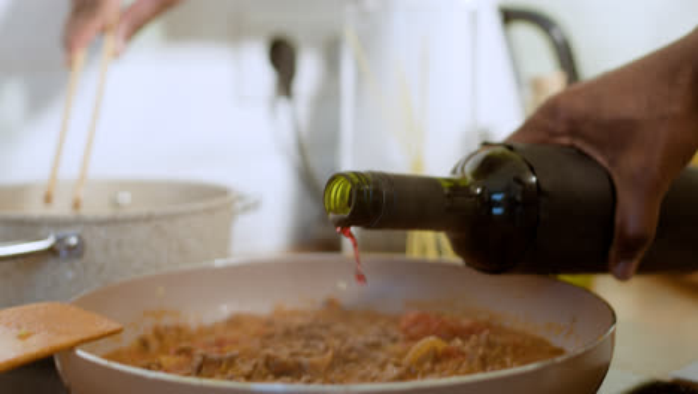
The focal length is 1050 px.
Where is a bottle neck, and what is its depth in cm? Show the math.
Location: (400, 202)
Endpoints: (325, 199), (480, 203)
Size in pixels = √((480 − 325)² + (203 − 199)²) = 155 px
Physical size ≈ 8.1 cm
Distance from the camera = focal length × physical size / size in pixels = 1050 × 8.1 / 155 = 54.9 cm
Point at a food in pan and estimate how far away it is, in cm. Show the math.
Location: (334, 345)
Endpoints: (111, 354), (558, 349)
Size in pixels = √((558 − 111)² + (354 − 349)²) = 447 px
Physical size ≈ 26.0 cm
Distance from the camera = focal length × physical size / size in pixels = 1050 × 26.0 / 447 = 61.1 cm
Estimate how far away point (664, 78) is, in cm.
63.1
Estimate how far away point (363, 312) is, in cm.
69.1
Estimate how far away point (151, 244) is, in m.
0.689
